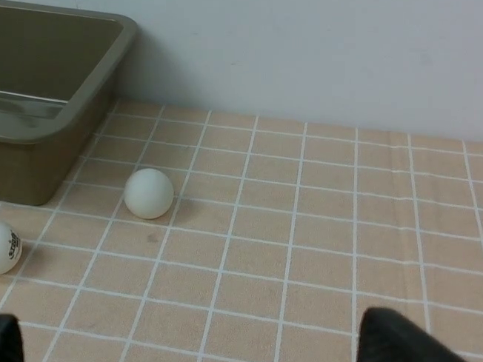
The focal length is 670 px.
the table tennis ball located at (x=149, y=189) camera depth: 0.520 m
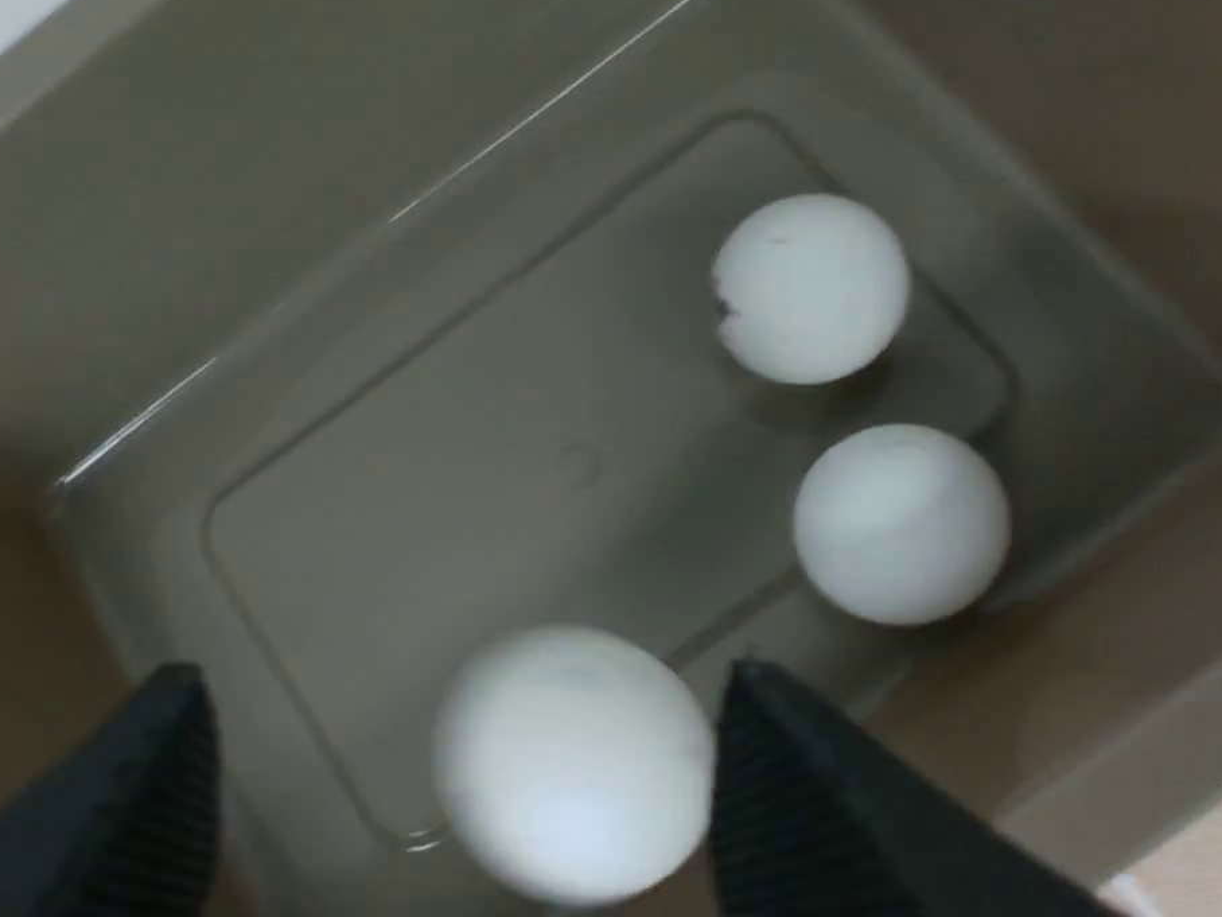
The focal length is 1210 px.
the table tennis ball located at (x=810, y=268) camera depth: 0.252 m
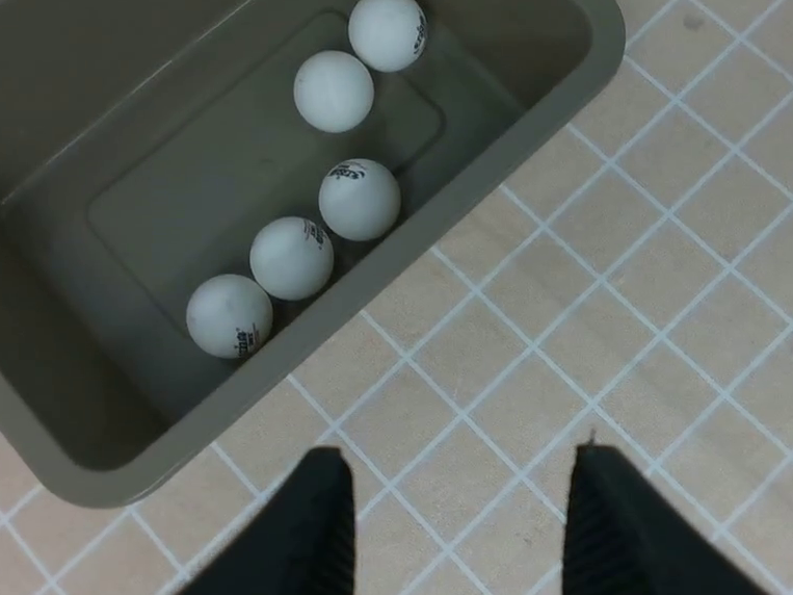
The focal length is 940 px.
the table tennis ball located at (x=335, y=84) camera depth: 0.460 m
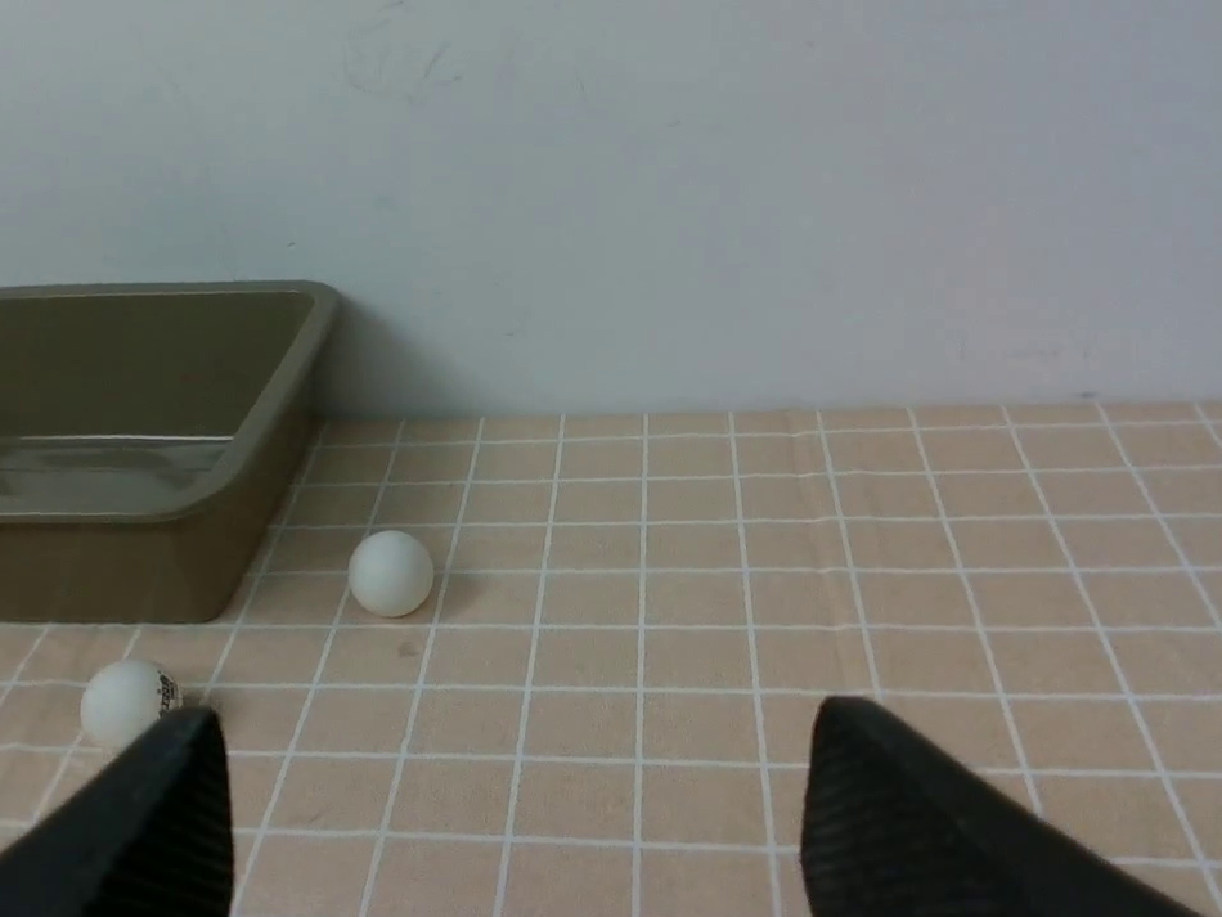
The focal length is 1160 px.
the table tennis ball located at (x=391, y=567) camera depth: 0.528 m
